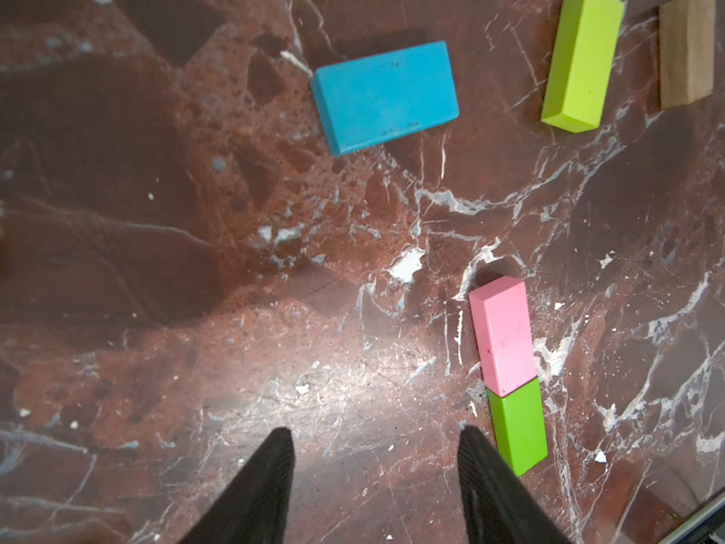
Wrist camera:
Q: Tell me how to nudge the arm so it's aiming right at the brown block seen at x=682, y=69. Use cm. Round it. Return JSON. Use signs: + is right and down.
A: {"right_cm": 20, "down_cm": -11}
Q: Need depth of the brown block seen at x=682, y=69 from the camera. Use cm. Round it. Return JSON.
A: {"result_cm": 19}
Q: Do you need to move left to be aligned with the dark green block seen at x=516, y=410? Return JSON.
A: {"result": false}
Q: After a 3.7 centimeters push forward along its pointing axis, is the end effector still shy of the blue block seen at x=382, y=97? Return JSON.
A: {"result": true}
Q: How far must I push the gripper forward so the fingertips line up with the dark green block seen at x=516, y=410, in cm? Round it. Return JSON.
A: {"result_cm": 7}
